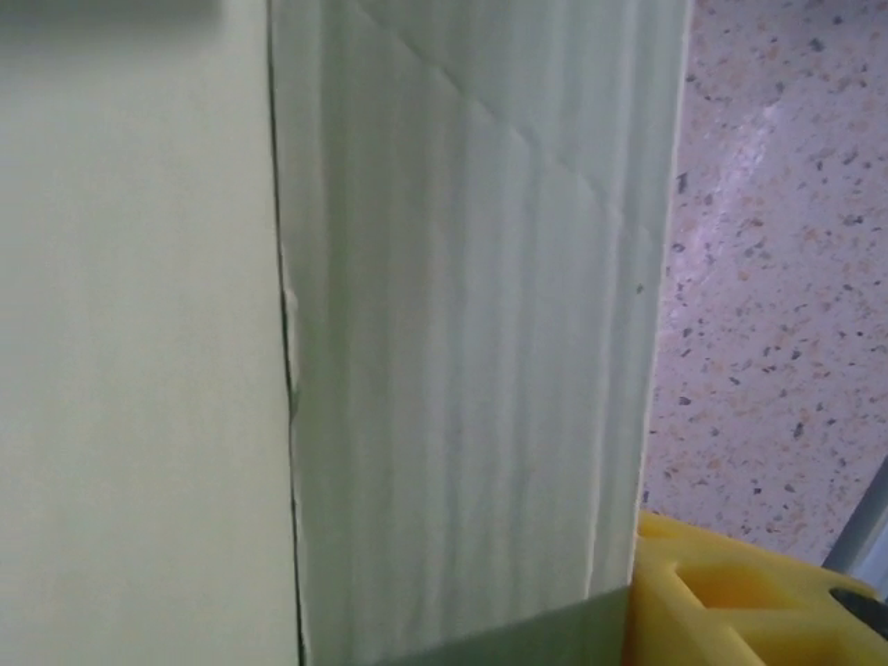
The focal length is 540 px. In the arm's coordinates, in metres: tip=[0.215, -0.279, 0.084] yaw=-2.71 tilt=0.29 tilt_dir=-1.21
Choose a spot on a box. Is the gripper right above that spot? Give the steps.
Box: at (459, 348)
Spot straight below the gripper: (451, 530)
Gap right in the picture: about 0.000 m
Gap up in the picture: about 0.038 m
Picture right, in the arm's axes = (cos(yaw), sin(yaw)) = (cos(-2.71), sin(-2.71)) = (-0.908, -0.418)
Picture up, in the arm's axes = (-sin(yaw), cos(yaw)) = (0.418, -0.908)
Move = gap right * picture right + gap up * picture up = 0.000 * (-0.908, -0.418) + 0.038 * (0.418, -0.908) = (0.016, -0.035) m
Target = tip + move = (0.215, -0.279) + (0.016, -0.035) = (0.231, -0.314) m
Distance to move = sqrt(0.016^2 + (-0.035)^2) = 0.038 m
Lined up (within 0.02 m)? 0.038 >= 0.02, so no
